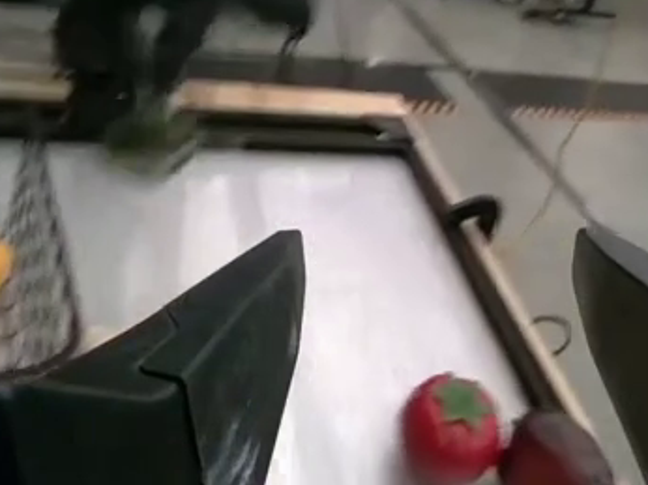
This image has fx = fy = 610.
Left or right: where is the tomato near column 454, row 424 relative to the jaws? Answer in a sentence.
Measured against the claw, the tomato near column 454, row 424 lies right.
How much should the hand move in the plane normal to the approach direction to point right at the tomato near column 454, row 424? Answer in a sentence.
The sideways and vertical offset from the gripper's axis to the tomato near column 454, row 424 is 3.4 cm right and 24.3 cm down.
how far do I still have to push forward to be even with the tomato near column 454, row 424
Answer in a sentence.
Counting only the direction the gripper points, the tomato near column 454, row 424 is ahead of the jaw tips by 20.8 cm.
